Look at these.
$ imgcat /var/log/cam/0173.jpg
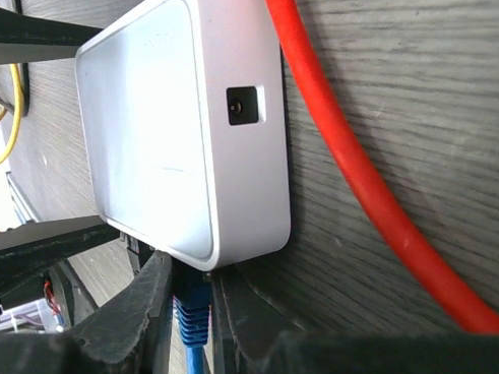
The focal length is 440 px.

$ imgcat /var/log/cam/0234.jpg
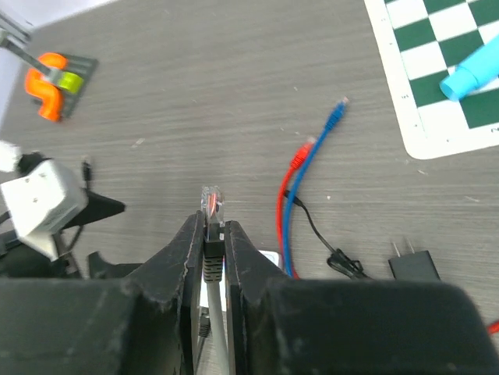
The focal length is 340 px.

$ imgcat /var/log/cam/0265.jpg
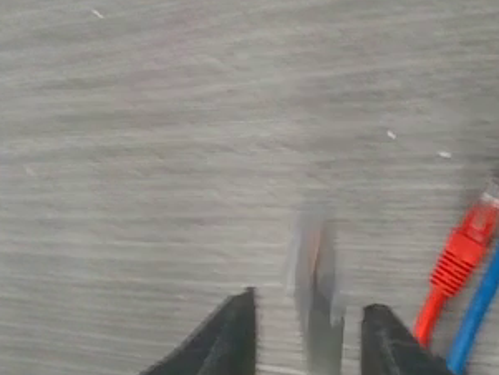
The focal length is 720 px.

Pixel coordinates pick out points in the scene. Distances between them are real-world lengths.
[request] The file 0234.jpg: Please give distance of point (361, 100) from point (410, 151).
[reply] 8.3 centimeters
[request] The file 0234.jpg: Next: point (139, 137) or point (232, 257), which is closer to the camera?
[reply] Point (232, 257)
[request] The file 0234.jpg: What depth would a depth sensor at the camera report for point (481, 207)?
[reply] 32.8 centimeters
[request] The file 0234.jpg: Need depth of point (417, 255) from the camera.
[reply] 31.3 centimeters
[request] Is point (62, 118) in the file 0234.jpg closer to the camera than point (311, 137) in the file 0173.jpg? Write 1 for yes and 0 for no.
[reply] 0
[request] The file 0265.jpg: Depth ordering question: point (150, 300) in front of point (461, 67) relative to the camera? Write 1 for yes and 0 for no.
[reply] 0
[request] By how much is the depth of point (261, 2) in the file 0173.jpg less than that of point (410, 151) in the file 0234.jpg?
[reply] 26.0 centimeters
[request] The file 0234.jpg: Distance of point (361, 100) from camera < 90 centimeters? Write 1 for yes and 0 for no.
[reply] 1
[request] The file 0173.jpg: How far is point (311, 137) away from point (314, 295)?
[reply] 4.2 centimeters
